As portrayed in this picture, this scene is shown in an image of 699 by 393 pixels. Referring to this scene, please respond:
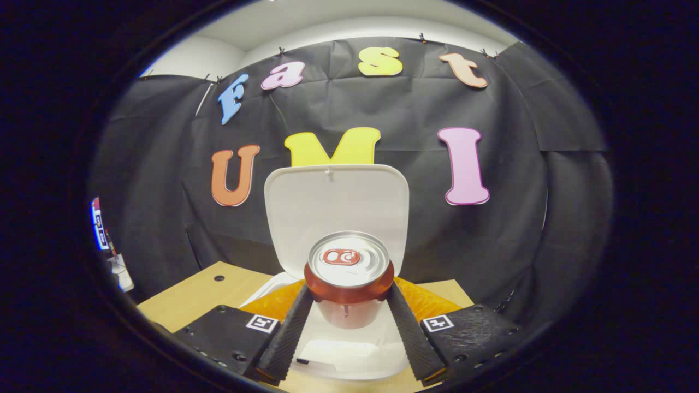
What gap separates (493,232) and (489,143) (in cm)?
37.1

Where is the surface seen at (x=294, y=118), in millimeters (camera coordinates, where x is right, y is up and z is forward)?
(-223, 374, 581)

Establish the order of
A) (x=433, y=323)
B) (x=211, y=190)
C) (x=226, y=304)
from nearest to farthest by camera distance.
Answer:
(x=433, y=323) → (x=226, y=304) → (x=211, y=190)

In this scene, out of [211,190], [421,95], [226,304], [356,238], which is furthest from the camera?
[211,190]

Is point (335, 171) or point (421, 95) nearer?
point (335, 171)

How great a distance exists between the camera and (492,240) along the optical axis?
493mm

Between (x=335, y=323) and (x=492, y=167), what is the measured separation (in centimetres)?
66.5

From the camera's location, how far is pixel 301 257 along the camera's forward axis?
0.23m

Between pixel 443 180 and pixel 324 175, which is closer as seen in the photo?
pixel 324 175

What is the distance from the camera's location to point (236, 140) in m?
0.63

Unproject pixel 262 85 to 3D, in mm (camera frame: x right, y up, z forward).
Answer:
(-438, 656, 581)

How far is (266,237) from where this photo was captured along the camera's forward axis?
0.63 metres

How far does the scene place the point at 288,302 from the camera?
0.312ft

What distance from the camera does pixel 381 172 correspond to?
196 millimetres

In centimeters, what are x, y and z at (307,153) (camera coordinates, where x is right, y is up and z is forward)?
(-15.3, 19.6, 57.9)

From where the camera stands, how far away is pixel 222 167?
2.101 feet

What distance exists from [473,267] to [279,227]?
2.321 ft

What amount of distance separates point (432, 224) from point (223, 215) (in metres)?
0.87

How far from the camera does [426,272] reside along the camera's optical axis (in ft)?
1.89

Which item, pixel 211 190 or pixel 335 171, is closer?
pixel 335 171

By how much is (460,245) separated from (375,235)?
49.4 cm

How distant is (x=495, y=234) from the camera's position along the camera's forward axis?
1.600ft

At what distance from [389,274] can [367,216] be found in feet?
0.36
